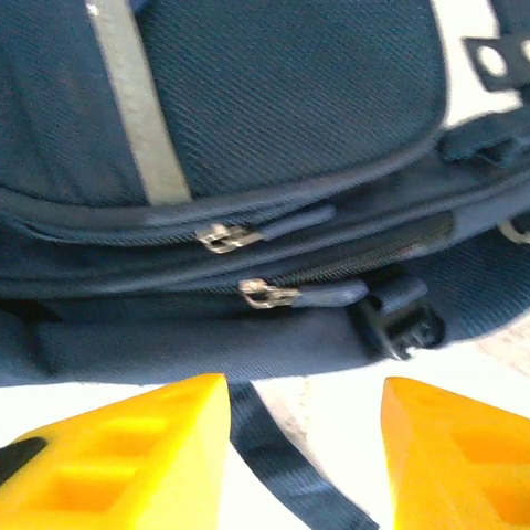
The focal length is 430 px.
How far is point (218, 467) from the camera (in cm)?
8.8
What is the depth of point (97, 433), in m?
0.068
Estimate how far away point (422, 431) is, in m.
0.069
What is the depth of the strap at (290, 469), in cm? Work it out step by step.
Actual size ≈ 2.4 cm
Endpoints: (269, 489), (305, 457)
Apparent size = √((305 − 269)² + (489 − 457)²) = 48 px
Depth = focal length × actual size / apparent size = 430 × 2.4 / 48 = 21.5 cm
